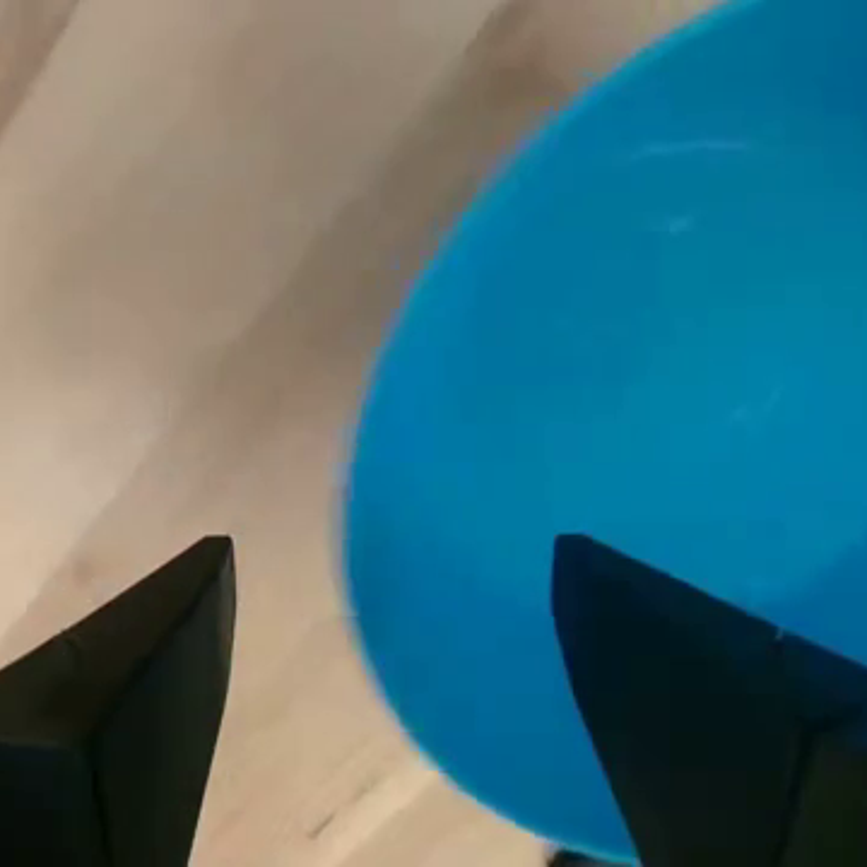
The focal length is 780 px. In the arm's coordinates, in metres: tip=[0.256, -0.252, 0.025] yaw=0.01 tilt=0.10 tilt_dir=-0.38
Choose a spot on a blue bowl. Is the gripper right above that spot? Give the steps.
Blue bowl: at (738, 362)
Going straight down, the gripper lands at: (401, 577)
Error right in the image ≈ 0.059 m
Error up in the image ≈ 0.022 m
Image right, in the arm's axes = (cos(yaw), sin(yaw)) = (cos(0.01), sin(0.01)) = (1.000, 0.010)
Image up, in the arm's axes = (-sin(yaw), cos(yaw)) = (-0.010, 1.000)
Move = error right * image right + error up * image up = 0.059 * (1.000, 0.010) + 0.022 * (-0.010, 1.000) = (0.059, 0.023) m
Target = tip + move = (0.256, -0.252) + (0.059, 0.023) = (0.315, -0.229) m
Length of the move = sqrt(0.059^2 + 0.023^2) = 0.063 m
Lined up (within 0.02 m)? 0.063 >= 0.02, so no
